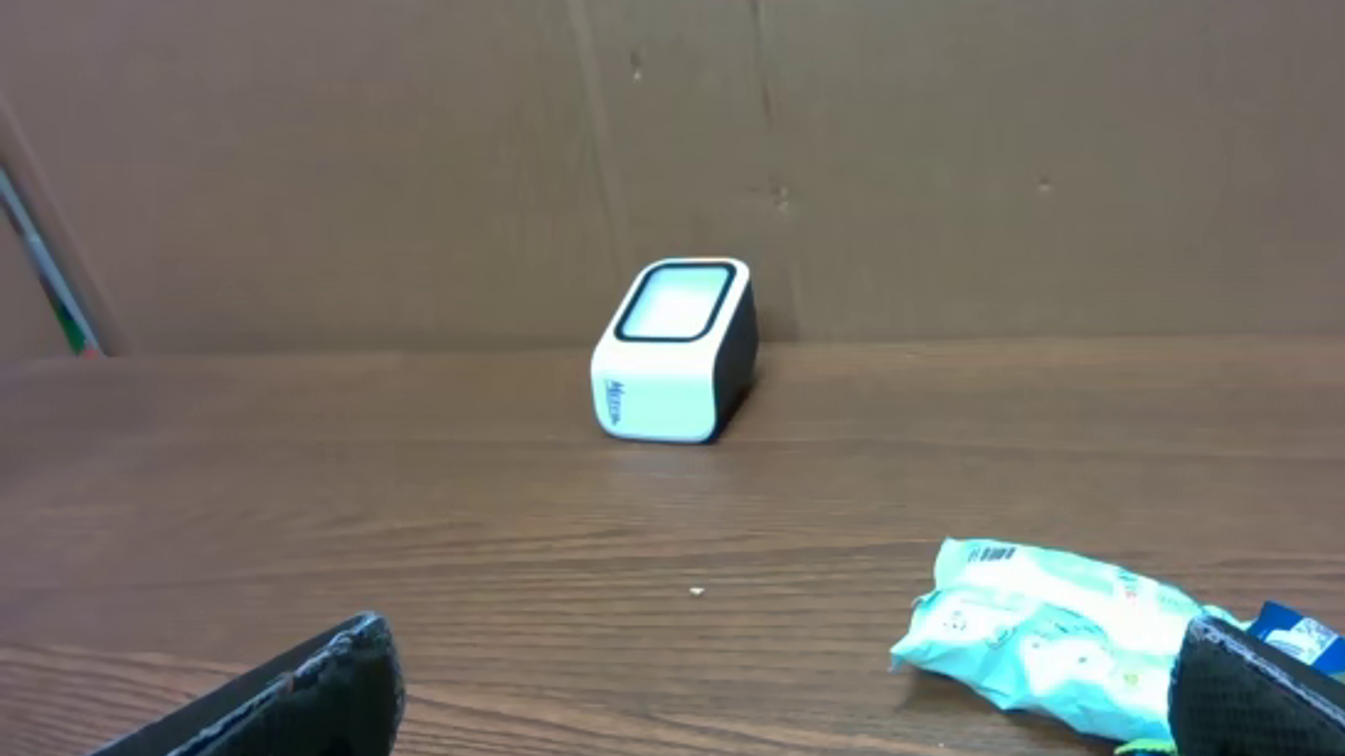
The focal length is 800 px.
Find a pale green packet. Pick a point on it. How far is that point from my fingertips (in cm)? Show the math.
Where the fingertips would meet: at (779, 659), depth ≈ 9.5 cm
Pale green packet: at (1043, 626), depth ≈ 30.7 cm
Ahead = object depth - fingertip depth = 30.7 - 9.5 = 21.2 cm
Right of the fingertips ≈ 10.1 cm
Down from the fingertips ≈ 6.6 cm
Distance = √(ahead² + right² + down²) = √(21.2² + 10.1² + 6.6²) = 24.4 cm
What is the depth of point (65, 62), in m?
0.736
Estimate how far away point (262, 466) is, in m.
0.582
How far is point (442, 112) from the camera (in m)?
0.663
